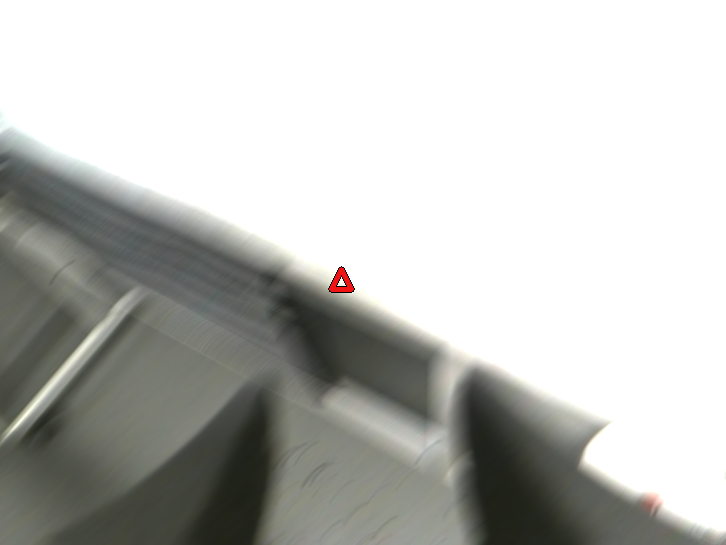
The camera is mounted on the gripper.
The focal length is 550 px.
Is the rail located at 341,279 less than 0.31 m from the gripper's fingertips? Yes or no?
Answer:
Yes
